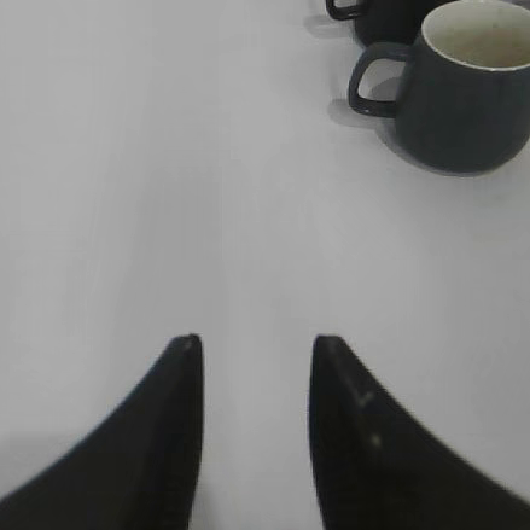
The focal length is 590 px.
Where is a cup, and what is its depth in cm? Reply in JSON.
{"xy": [487, 88], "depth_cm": 34.5}
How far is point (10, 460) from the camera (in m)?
0.280
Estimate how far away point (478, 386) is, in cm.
29.5
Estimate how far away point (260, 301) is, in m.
0.334
